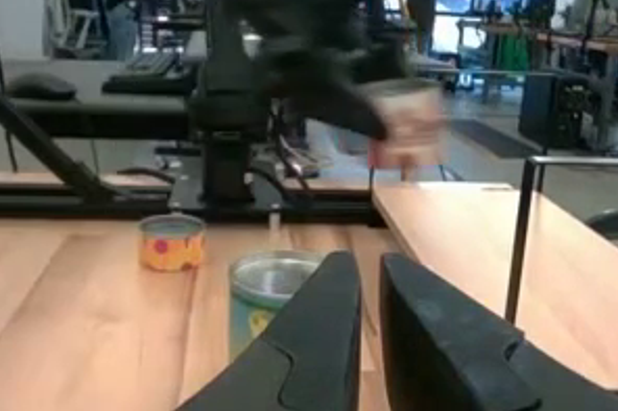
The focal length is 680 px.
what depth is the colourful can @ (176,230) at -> roughly 64.5 centimeters
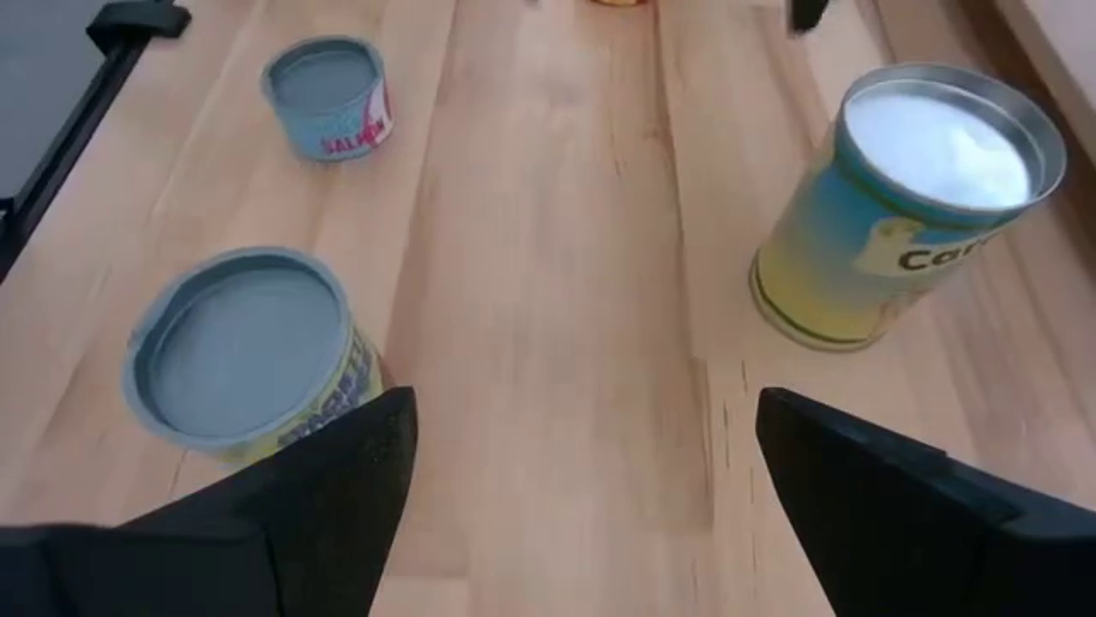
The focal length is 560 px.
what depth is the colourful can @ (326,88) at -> roughly 29.7 centimeters
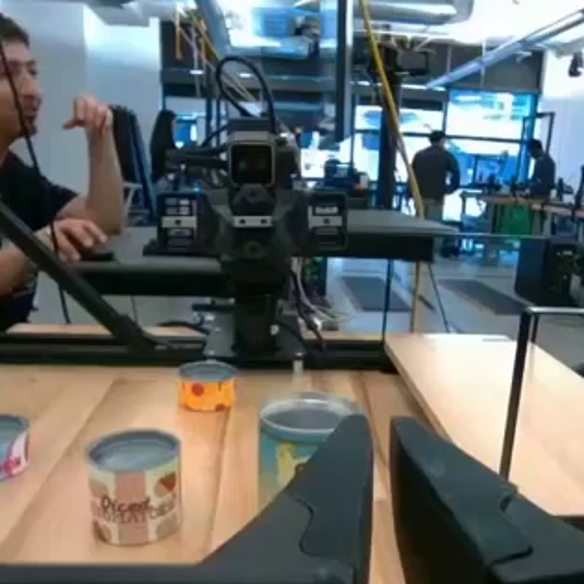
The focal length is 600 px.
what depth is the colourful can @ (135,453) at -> roughly 41.4 centimeters
